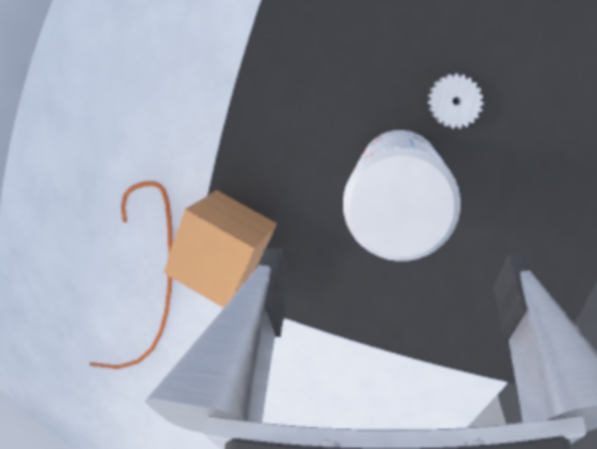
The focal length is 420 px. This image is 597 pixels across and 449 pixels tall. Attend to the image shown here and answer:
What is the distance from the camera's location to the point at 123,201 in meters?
0.404

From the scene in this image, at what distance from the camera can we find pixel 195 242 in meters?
0.329

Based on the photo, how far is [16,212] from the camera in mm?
459

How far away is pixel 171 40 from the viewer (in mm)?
350

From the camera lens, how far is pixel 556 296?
33.9 cm

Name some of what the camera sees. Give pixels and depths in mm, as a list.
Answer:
- gear (465, 101): 293 mm
- cube (217, 247): 325 mm
- can (401, 198): 223 mm

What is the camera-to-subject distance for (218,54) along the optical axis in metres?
0.345

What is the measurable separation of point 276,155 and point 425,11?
0.571 ft

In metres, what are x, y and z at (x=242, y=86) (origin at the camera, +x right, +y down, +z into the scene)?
(-0.050, -0.117, 0.347)

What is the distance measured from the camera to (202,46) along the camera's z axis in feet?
1.134

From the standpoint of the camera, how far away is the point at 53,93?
0.396 metres

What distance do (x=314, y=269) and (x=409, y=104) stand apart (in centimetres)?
17.0

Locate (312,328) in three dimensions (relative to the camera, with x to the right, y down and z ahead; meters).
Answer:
(0.012, 0.102, 0.405)
